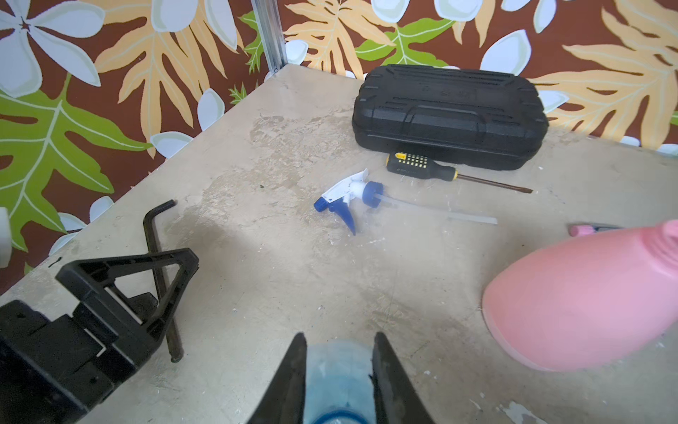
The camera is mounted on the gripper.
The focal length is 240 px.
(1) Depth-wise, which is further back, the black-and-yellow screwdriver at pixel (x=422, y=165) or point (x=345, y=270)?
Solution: The black-and-yellow screwdriver at pixel (x=422, y=165).
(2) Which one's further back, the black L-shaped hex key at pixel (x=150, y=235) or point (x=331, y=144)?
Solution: Point (x=331, y=144).
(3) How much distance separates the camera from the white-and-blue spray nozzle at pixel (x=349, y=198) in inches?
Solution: 12.3 inches.
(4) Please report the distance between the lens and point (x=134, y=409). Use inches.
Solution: 8.4 inches.
